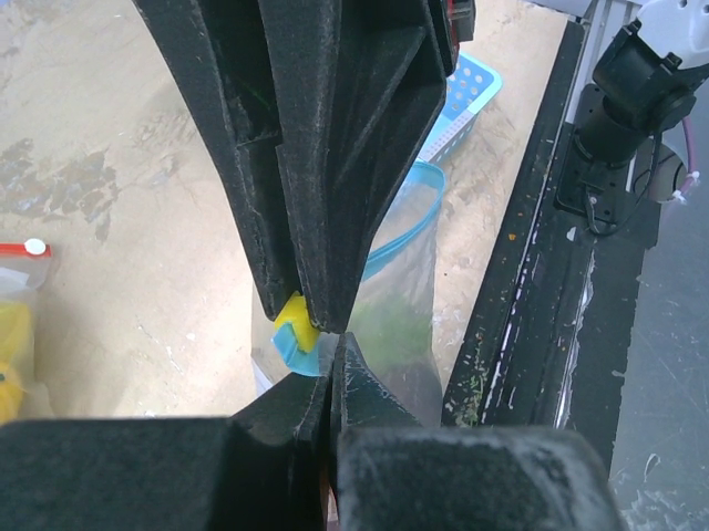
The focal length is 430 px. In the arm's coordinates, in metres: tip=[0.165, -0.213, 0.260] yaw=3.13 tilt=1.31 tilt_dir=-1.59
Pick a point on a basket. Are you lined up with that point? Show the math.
Basket: at (473, 85)
Spot straight below the gripper: (336, 341)
Error right in the image ≈ 0.136 m
Error up in the image ≈ 0.341 m
Image right, in the arm's axes = (cos(yaw), sin(yaw)) = (cos(3.13), sin(3.13)) = (-1.000, 0.012)
Image up, in the arm's axes = (-sin(yaw), cos(yaw)) = (-0.012, -1.000)
Move = error right × image right + error up × image up = 0.136 × (-1.000, 0.012) + 0.341 × (-0.012, -1.000) = (-0.140, -0.339) m
Goal = tip + move = (0.165, -0.213) + (-0.140, -0.339) = (0.025, -0.552) m
Length of the move = √((-0.140)² + (-0.339)²) = 0.367 m
Lined up (within 0.02 m)? 0.367 ≥ 0.02, so no
